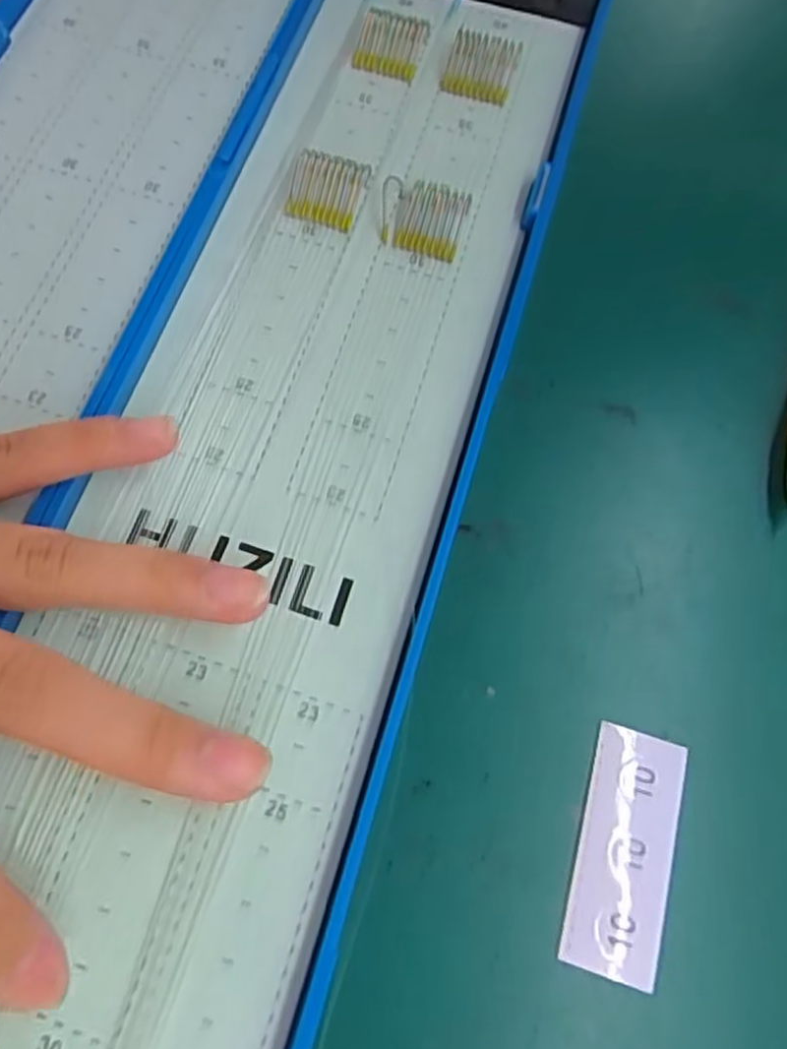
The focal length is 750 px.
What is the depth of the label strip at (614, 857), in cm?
15.1
